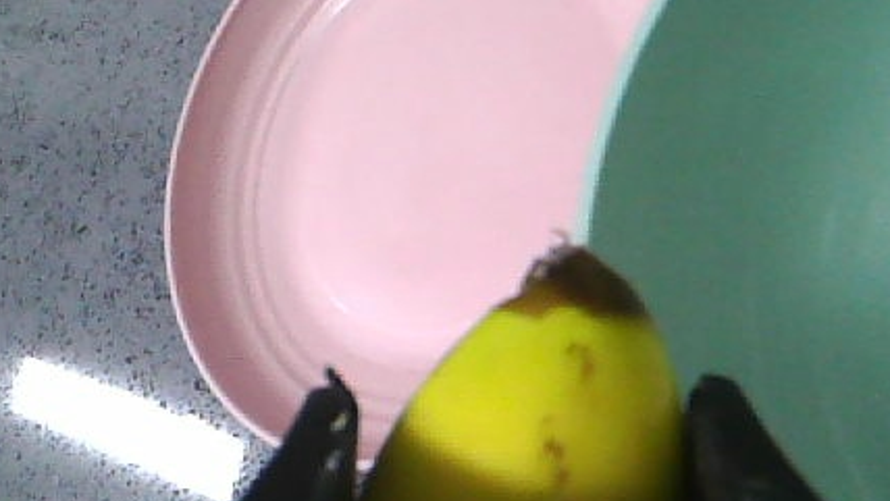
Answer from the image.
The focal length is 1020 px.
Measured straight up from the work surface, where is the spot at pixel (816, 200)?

Its height is 0.036 m.

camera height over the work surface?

The camera is at 0.250 m.

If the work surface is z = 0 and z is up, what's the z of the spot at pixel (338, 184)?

It's 0.000 m up.

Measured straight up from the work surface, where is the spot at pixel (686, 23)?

Its height is 0.087 m.

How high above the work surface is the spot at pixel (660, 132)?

Its height is 0.081 m.

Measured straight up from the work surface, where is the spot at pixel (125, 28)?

It's 0.000 m up.

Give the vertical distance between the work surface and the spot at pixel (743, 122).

It's 0.060 m up.

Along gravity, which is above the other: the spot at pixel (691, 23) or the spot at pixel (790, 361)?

It's the spot at pixel (691, 23).

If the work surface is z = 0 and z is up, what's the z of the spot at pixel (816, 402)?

It's 0.036 m up.

